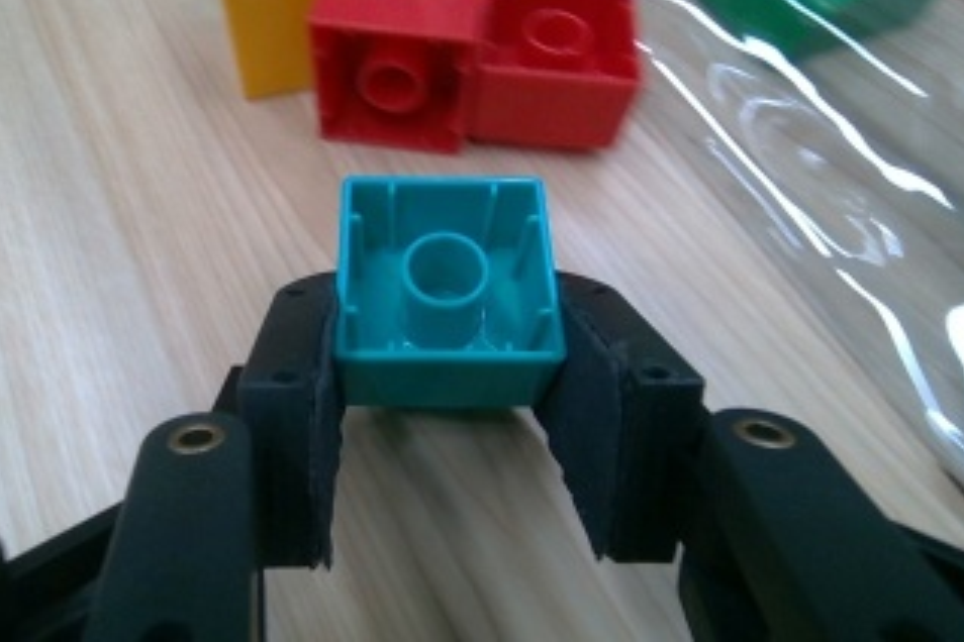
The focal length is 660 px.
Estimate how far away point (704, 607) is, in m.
0.06
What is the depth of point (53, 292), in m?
0.13
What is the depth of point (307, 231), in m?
0.14
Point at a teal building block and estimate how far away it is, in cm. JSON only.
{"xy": [447, 331], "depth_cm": 8.3}
